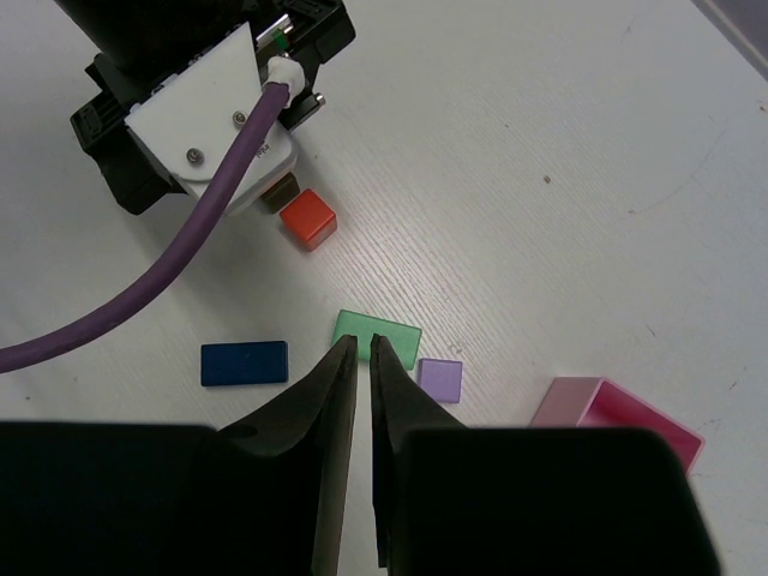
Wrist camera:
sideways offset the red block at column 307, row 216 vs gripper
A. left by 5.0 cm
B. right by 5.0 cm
A
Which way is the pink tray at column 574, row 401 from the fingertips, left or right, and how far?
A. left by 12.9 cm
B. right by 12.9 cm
B
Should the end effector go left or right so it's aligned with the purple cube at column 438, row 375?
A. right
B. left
A
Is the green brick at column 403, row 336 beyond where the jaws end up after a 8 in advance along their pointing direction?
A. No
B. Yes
A
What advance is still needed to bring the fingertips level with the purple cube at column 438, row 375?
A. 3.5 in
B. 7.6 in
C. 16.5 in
A
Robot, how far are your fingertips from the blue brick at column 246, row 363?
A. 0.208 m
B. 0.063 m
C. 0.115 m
A
